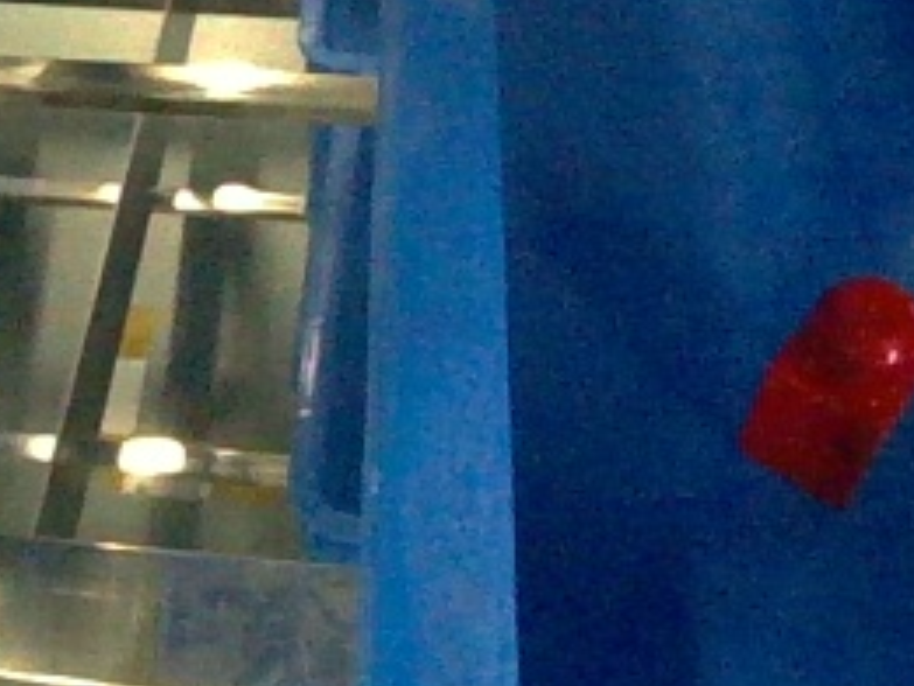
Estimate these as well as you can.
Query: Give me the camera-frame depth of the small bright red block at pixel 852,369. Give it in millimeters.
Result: Around 327 millimeters.
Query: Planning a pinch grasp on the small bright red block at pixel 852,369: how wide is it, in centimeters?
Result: Probably around 3.0 centimeters.
